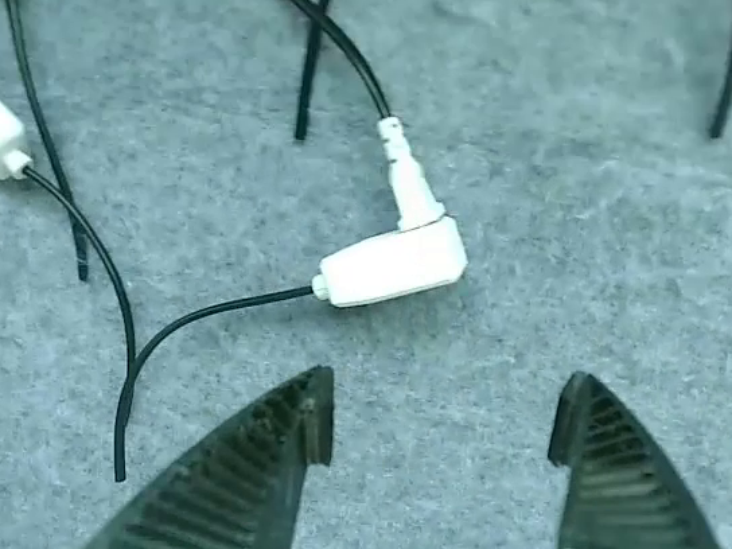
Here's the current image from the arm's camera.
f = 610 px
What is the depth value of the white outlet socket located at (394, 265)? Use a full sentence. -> From where the picture was taken, the white outlet socket located at (394, 265) is about 0.219 m away.
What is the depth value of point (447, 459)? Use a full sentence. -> From where the picture was taken, point (447, 459) is about 0.248 m away.
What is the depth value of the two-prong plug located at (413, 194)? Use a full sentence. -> From where the picture was taken, the two-prong plug located at (413, 194) is about 0.215 m away.
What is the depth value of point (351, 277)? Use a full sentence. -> From where the picture was taken, point (351, 277) is about 0.223 m away.
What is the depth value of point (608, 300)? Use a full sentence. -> From where the picture was taken, point (608, 300) is about 0.226 m away.
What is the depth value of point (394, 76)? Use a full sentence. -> From where the picture was taken, point (394, 76) is about 0.228 m away.
